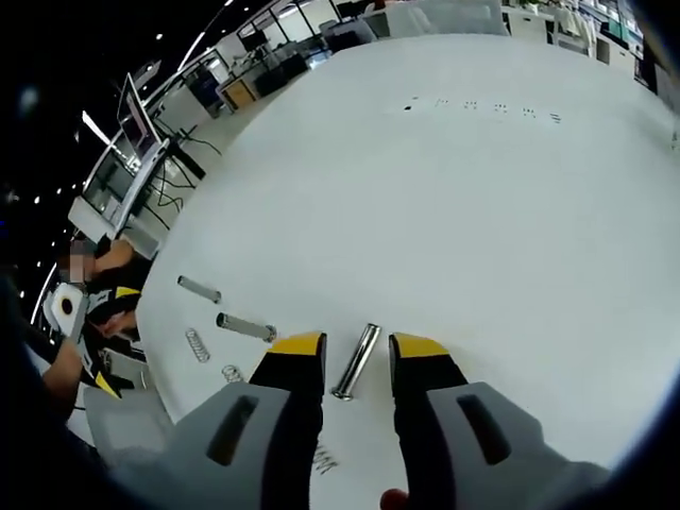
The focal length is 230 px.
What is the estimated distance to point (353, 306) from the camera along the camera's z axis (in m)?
0.170

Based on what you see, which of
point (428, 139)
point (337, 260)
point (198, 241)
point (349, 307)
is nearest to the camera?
point (349, 307)

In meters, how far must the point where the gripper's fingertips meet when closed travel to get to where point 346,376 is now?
0.030

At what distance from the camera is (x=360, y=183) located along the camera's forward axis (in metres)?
0.242

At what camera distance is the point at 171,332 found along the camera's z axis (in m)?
0.245

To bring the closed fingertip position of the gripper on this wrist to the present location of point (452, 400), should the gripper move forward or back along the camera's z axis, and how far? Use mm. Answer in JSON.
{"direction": "back", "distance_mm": 70}

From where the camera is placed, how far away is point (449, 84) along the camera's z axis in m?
0.313

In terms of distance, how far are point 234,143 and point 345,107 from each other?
0.361 meters

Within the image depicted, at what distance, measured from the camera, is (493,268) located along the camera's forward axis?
14.1 centimetres

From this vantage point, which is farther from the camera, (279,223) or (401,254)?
(279,223)

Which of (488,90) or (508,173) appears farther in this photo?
(488,90)

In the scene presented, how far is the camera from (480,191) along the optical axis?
0.583 feet

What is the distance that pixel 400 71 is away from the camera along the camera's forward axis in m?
0.427

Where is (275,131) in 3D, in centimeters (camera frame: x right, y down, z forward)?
(-16.7, -26.2, 44.9)

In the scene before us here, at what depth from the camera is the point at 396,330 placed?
0.147m

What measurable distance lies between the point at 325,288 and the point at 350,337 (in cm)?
4.9

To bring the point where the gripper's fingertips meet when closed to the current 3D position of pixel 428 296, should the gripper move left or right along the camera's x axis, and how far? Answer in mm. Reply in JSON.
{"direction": "right", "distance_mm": 53}

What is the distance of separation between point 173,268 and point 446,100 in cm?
56.5

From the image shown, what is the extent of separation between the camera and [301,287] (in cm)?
19.9

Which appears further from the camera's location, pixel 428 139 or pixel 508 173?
pixel 428 139

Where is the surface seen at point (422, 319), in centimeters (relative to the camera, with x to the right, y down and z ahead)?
(5.1, 5.1, 14.5)

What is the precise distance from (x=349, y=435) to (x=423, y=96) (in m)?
0.456

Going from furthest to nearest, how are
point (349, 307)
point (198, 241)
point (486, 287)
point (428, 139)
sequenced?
point (198, 241)
point (428, 139)
point (349, 307)
point (486, 287)

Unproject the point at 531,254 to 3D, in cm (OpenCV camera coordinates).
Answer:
(14.1, 0.7, 13.1)

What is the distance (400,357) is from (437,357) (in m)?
0.017

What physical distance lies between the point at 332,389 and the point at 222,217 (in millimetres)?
318

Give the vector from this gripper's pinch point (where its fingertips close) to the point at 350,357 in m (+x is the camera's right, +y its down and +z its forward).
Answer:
(-0.003, 0.019, 0.024)
